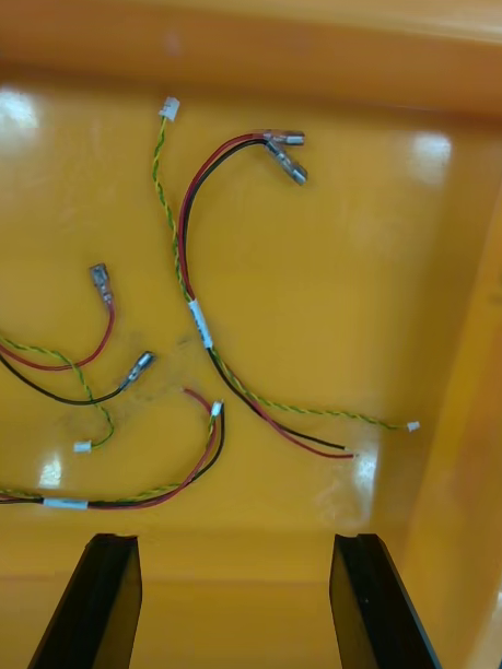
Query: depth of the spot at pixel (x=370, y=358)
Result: Estimated at 21.7 centimeters.
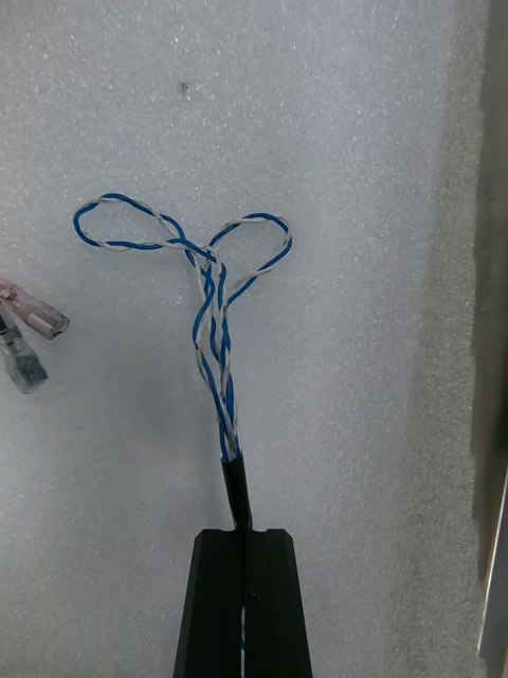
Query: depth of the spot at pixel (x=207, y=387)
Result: Estimated at 12.0 centimeters.
